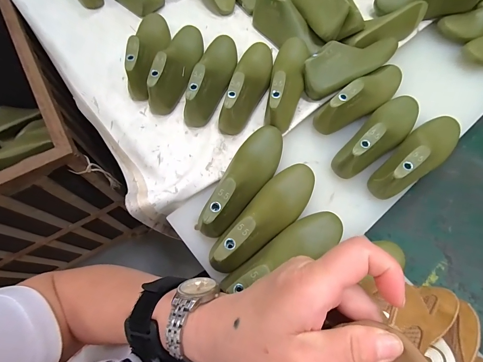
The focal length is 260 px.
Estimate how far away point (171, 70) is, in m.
0.51
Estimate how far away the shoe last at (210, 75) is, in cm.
53.0
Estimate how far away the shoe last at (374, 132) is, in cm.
48.3
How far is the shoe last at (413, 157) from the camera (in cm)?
46.6
